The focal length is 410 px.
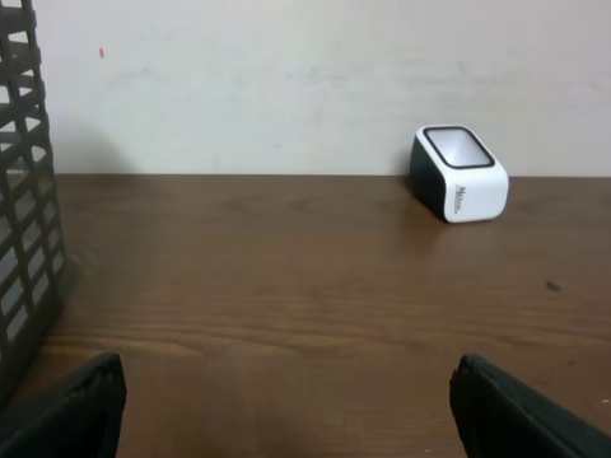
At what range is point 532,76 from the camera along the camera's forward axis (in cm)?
59.1

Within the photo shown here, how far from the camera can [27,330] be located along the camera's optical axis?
0.938 ft

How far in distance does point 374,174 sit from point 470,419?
570 mm

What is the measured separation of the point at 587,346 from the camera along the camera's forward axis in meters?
0.347

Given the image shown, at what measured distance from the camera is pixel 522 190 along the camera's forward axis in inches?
24.39

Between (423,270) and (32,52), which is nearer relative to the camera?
(32,52)

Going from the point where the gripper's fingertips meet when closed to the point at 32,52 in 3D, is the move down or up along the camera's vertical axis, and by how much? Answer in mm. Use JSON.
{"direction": "up", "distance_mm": 154}

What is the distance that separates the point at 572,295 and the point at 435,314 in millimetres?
146

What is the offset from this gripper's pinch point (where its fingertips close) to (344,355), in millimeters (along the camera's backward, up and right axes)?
(-227, -64, 35)

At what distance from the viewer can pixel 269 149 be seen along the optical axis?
60.6 centimetres

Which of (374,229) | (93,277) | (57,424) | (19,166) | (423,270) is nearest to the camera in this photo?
(57,424)

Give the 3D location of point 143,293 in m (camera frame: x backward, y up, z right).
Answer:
(-0.369, -0.058, -0.148)

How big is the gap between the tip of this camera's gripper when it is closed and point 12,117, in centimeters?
25.4

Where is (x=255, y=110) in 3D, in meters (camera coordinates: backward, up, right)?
(-0.575, 0.166, -0.071)

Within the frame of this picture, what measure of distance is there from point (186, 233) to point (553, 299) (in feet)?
1.236

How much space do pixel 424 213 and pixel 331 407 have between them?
32.1cm

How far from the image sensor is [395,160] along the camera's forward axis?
0.634 m

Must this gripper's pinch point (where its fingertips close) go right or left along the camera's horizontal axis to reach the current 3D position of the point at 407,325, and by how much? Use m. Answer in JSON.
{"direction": "right", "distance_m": 0.092}

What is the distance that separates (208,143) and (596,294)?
49.6 centimetres

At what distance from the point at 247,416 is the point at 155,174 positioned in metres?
0.424

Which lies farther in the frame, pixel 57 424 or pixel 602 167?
pixel 602 167

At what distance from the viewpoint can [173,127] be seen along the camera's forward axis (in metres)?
0.576

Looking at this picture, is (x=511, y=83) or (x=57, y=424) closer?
(x=57, y=424)

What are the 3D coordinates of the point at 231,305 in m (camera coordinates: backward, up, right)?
(-0.361, -0.068, -0.066)

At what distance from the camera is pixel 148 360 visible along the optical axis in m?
0.304

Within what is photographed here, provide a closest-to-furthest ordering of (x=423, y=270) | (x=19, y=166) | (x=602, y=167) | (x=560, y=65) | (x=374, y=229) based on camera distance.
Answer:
(x=19, y=166), (x=423, y=270), (x=374, y=229), (x=560, y=65), (x=602, y=167)

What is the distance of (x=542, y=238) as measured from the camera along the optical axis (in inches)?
19.61
